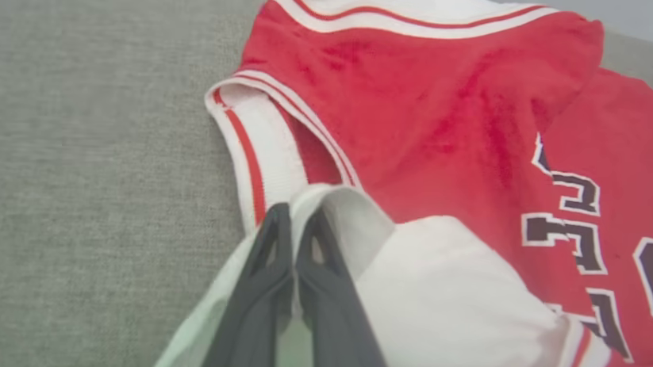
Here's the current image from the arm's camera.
The neckline located at column 252, row 143 — depth? In centimeters, please. Digits only. Answer 'NOT_FOUND' if you can't see it. 15.0
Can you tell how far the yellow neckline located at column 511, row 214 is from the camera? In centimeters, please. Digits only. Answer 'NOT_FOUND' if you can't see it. NOT_FOUND
